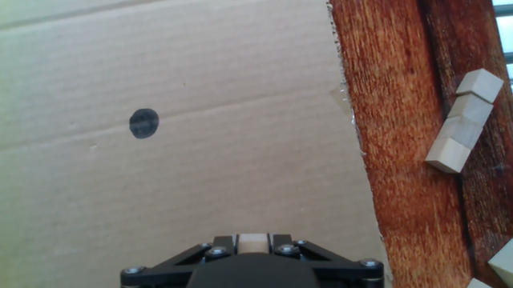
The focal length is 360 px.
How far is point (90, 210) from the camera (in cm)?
26.4
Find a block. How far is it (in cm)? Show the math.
Location: (482, 84)
Edge pixels: (464, 78), (496, 95)
Apparent span = √((496 − 464)² + (95 − 78)²) = 36 px
Actual span ≈ 2.6 cm
Distance = focal length × actual span / apparent span = 360 × 2.6 / 36 = 26.0 cm
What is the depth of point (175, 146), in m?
0.27
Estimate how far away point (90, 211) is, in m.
0.26
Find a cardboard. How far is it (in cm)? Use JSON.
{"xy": [246, 166], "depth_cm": 27.1}
